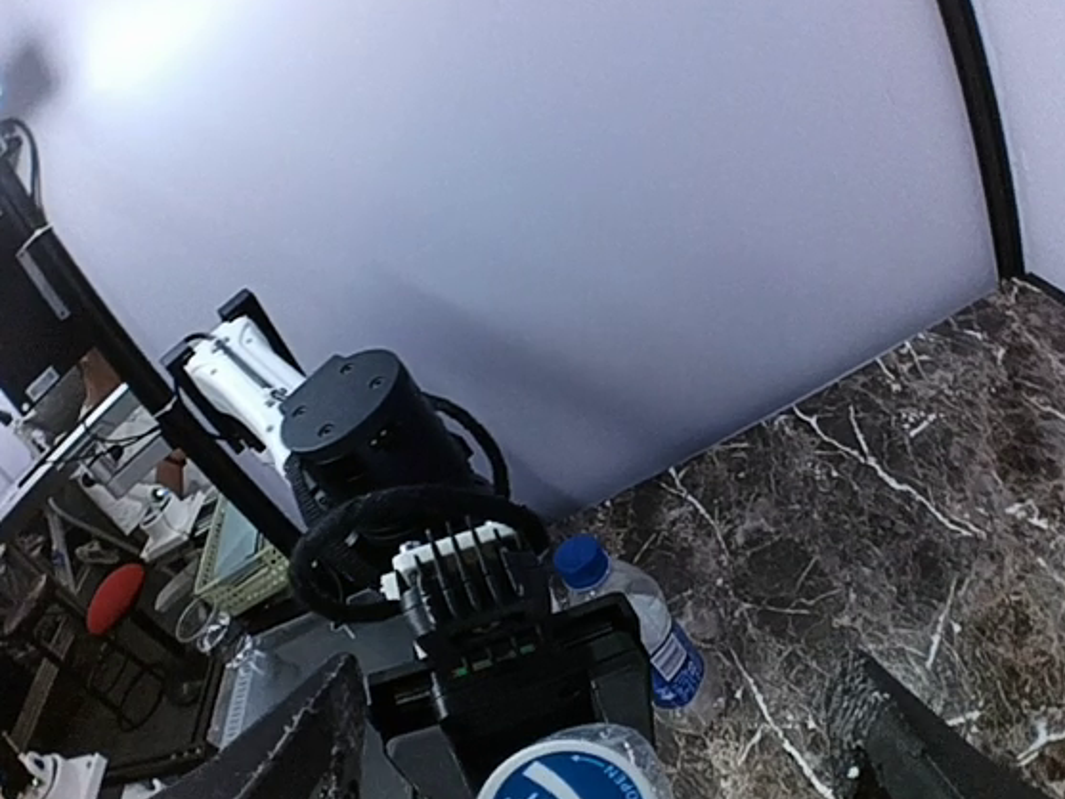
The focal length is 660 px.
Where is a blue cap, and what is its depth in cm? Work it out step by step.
Location: (580, 559)
Edge pixels: (566, 540), (597, 584)
Size in the image = sqrt((597 - 566)^2 + (584 - 540)^2) = 54 px
Real size: about 3.3 cm
Distance = focal length * real size / size in the image = 660 * 3.3 / 54 = 40.3 cm
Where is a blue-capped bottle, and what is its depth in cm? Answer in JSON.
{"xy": [685, 683], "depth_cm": 43.2}
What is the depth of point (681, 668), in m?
0.429
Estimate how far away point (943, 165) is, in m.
0.690
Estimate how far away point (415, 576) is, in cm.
14.5
